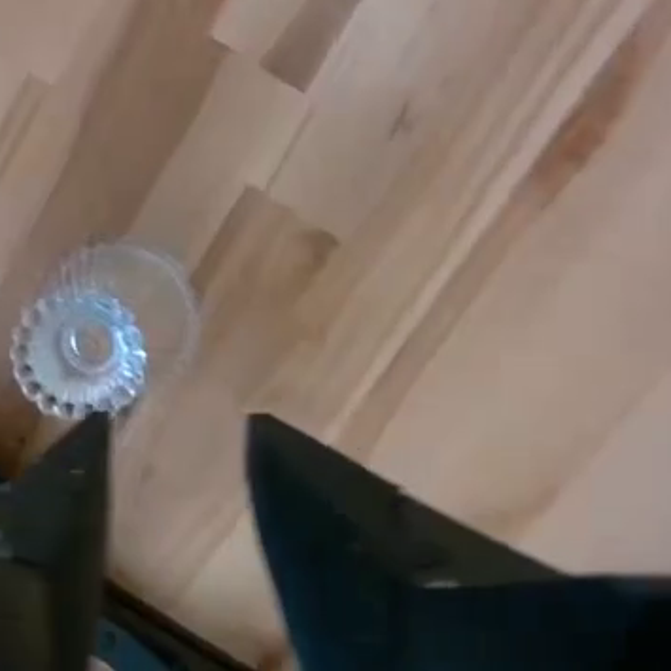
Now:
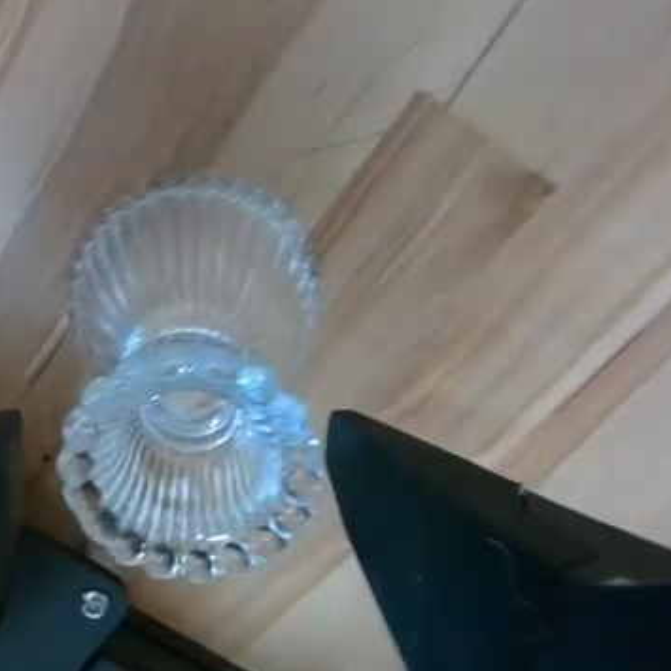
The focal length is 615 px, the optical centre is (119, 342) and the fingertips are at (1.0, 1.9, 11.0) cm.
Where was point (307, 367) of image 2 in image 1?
[199, 368]
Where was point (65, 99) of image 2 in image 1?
[34, 194]
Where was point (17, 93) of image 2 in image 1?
[5, 192]
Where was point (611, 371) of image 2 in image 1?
[401, 361]
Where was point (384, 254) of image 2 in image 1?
[240, 286]
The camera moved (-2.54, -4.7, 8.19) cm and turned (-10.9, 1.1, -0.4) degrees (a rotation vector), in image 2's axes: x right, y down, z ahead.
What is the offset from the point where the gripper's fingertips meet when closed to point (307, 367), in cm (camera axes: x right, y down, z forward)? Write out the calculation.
In image 1: (199, 368)
Lens distortion: small
Corrected for the turn = (199, 368) rotated by (10.9, -1.1, 0.4) degrees = (188, 251)
Shift in x = 188 − 307 = -119 px
Pixels from centre = 188 − 119 = 69 px
Depth = (focal length × move right − pixels from centre × move ahead) / shift = (615 × (-2.54) − 69 × 8.19) / (-119) = (-1562.1 − 565.11) / (-119) = -2127.21 / (-119) = 17.9 cm
Right of the camera = (x − centre x) × depth / focal length = (307 − 119) × 17.9 / 615 = 5.5 cm
Down from the camera = (y − centre y) × depth / focal length = (367 − 342) × 17.9 / 615 = 0.7 cm
Offset = (right, down, depth) − fingertips = (5.5, 0.7, 17.9) − (1.0, 1.9, 11.0) = (4.5, -1.2, 6.9) cm
Would closing now pinch that exact spot? no
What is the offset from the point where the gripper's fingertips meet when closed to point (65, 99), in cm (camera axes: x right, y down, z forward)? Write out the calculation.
In image 1: (34, 194)
Lens distortion: small
Corrected for the turn = (34, 194) rotated by (10.9, -1.1, 0.4) degrees = (17, 61)
Shift in x = 17 − 65 = -48 px
Pixels from centre = 17 − 119 = -102 px
Depth = (focal length × move right − pixels from centre × move ahead) / shift = (615 × (-2.54) − (-102) × 8.19) / (-48) = (-1562.1 − (-835.38)) / (-48) = -726.72 / (-48) = 15.1 cm
Right of the camera = (x − centre x) × depth / focal length = (65 − 119) × 15.1 / 615 = -1.3 cm
Down from the camera = (y − centre y) × depth / focal length = (99 − 342) × 15.1 / 615 = -6.0 cm
Offset = (right, down, depth) − fingertips = (-1.3, -6.0, 15.1) − (1.0, 1.9, 11.0) = (-2.3, -7.9, 4.1) cm
Would closing now pinch that exact spot? no
